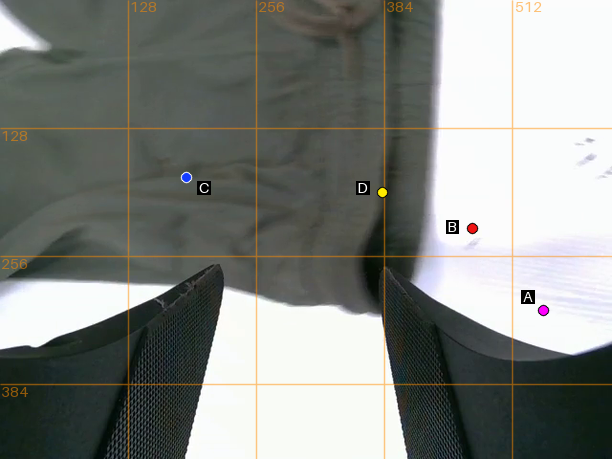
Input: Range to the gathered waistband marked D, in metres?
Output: Roughly 0.252 m.
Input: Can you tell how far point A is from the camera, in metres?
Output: Roughly 0.237 m.
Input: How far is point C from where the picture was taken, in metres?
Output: Roughly 0.288 m.
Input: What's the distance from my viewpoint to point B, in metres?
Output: Roughly 0.246 m.
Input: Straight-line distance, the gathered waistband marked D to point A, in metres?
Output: Roughly 0.127 m.
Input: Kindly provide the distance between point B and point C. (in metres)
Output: Roughly 0.210 m.
